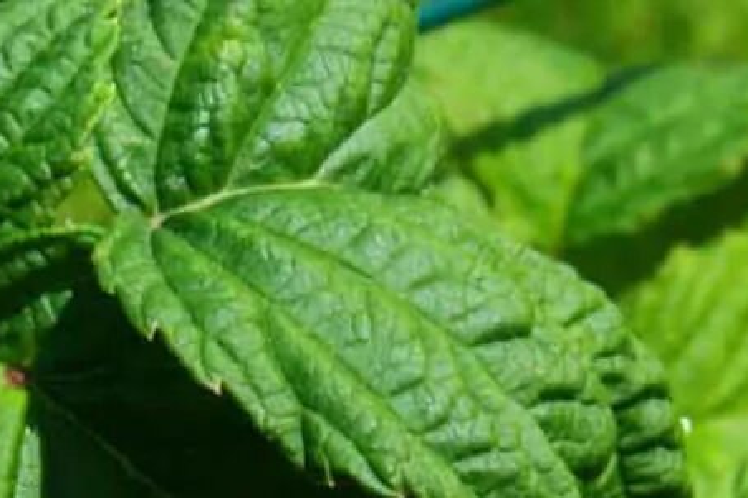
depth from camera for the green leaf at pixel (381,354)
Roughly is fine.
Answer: about 21 cm
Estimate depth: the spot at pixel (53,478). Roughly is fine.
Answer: about 22 cm
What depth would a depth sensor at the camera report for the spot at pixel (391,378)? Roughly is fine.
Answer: about 21 cm
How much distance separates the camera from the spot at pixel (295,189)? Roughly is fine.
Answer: about 22 cm
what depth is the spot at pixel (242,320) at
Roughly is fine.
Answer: about 21 cm
